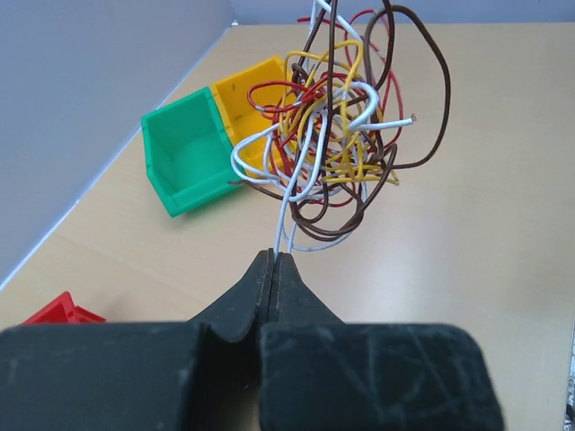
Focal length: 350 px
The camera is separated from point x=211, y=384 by 4.5 centimeters.
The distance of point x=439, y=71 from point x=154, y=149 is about 45.4 centimeters.
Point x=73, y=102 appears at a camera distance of 57.2 centimeters.
